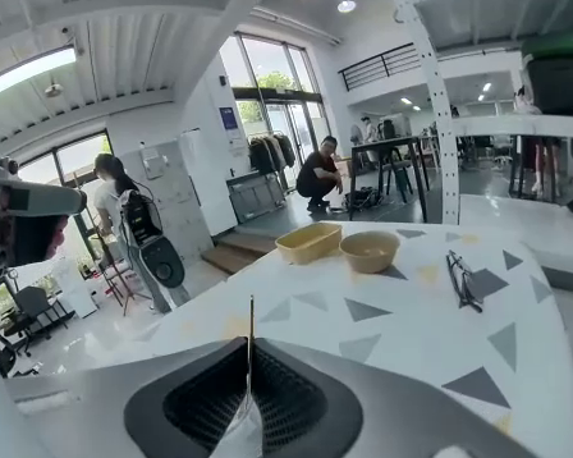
Operator: How much distance separates the camera from the surface at [131, 136]? A rough figure will do.
Robot: about 2.3 m
Operator: depth of the surface at [200, 195]
A rough figure will do.
Robot: about 2.7 m
Operator: Camera-to-surface at [197, 215] range? A rough figure will do.
Robot: about 2.7 m
Operator: Note to self: check how much farther the surface at [298, 101] is from the camera than the surface at [308, 284]. A rough figure will do.
Robot: about 4.4 m
Operator: How far is the surface at [197, 215] from the surface at [308, 284]? A rough figure will do.
Robot: about 2.7 m
Operator: Work out how far the surface at [125, 114] is from the camera's viewpoint. A rough figure will do.
Robot: about 2.2 m
Operator: i need the depth for the surface at [312, 193]
A rough figure will do.
Robot: about 2.5 m
Operator: distance from the surface at [131, 136] to the surface at [200, 195]? A rough figure will do.
Robot: about 1.5 m
